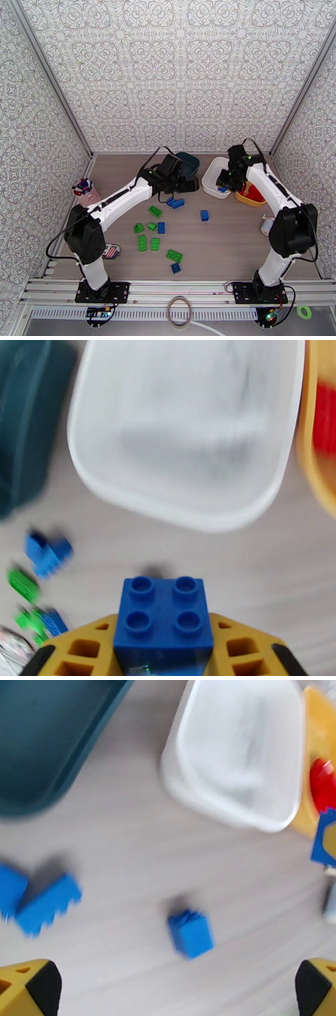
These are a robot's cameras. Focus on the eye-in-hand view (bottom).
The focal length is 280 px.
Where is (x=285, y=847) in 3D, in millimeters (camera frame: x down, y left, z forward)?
(-2, -171, 377)

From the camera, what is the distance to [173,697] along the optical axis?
0.31 meters

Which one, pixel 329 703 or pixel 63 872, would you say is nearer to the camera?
pixel 63 872

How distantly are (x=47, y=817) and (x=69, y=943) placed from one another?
0.392 feet

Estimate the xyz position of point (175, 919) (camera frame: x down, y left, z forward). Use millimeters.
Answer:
(73, -8, 278)

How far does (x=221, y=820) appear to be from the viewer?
12.77 inches

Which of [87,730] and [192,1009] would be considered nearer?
[87,730]

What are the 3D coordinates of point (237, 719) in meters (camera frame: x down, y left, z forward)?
(-0.181, -0.097, 0.351)

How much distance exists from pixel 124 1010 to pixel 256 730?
0.40 m

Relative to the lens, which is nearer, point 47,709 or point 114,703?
point 114,703

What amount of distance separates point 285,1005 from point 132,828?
0.38 metres

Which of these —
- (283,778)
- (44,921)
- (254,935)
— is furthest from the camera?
(254,935)

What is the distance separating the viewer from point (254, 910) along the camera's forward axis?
0.34m

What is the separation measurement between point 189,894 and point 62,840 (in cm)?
14.4

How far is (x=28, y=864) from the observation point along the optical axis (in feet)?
0.74

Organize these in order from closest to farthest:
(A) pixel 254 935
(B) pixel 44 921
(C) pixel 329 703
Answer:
(B) pixel 44 921 → (A) pixel 254 935 → (C) pixel 329 703

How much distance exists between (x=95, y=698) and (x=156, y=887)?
0.21m

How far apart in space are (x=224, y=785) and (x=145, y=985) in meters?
0.25

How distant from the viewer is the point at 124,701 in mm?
278

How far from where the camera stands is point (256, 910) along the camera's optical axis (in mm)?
344

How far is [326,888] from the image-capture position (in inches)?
16.78

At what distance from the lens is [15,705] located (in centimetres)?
22.0

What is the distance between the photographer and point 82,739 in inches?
9.35
